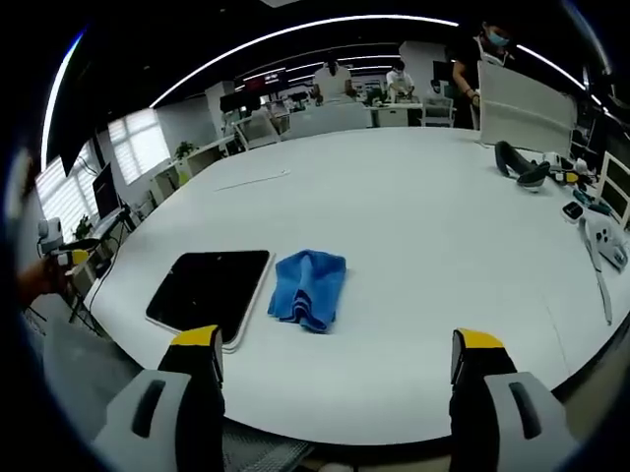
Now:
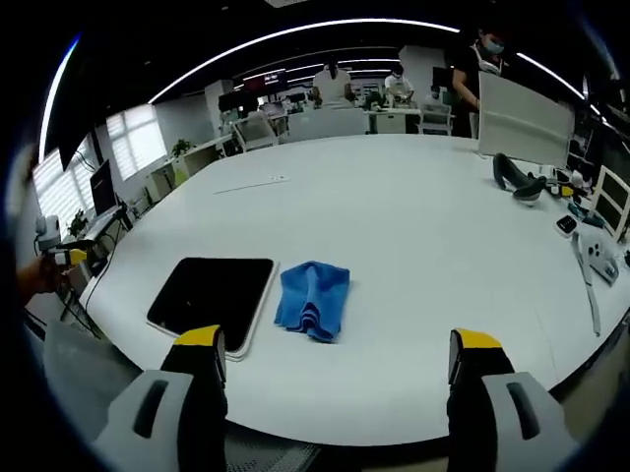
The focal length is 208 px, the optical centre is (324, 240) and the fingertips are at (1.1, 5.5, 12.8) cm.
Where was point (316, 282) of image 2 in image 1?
[310, 270]
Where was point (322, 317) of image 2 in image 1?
[314, 305]
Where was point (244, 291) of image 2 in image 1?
[240, 283]
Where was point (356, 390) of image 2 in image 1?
[351, 384]
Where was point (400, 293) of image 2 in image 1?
[398, 281]
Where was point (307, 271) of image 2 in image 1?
[302, 260]
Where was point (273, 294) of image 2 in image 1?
[267, 285]
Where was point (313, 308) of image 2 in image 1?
[304, 295]
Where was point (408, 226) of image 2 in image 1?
[407, 214]
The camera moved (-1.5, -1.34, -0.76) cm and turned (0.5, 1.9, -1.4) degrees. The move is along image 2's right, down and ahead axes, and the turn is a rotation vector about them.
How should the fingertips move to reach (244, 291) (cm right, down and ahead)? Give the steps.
Match in image 1: (240, 283)
Lens distortion: too large to triangulate
Depth ≈ 26.8 cm
Right of the camera ≈ -11.2 cm
Down from the camera ≈ 7.2 cm
Offset = (right, down, depth) - fingertips = (-11.2, 7.2, 26.8) - (1.1, 5.5, 12.8) = (-12.3, 1.7, 14.0) cm
Between the fingers? no
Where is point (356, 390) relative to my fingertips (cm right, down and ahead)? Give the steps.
Match in image 1: (351, 384)
Lens distortion: too large to triangulate
Depth ≈ 15.6 cm
Right of the camera ≈ 3.0 cm
Down from the camera ≈ 14.2 cm
Offset = (right, down, depth) - fingertips = (3.0, 14.2, 15.6) - (1.1, 5.5, 12.8) = (1.9, 8.7, 2.8) cm
Between the fingers? no
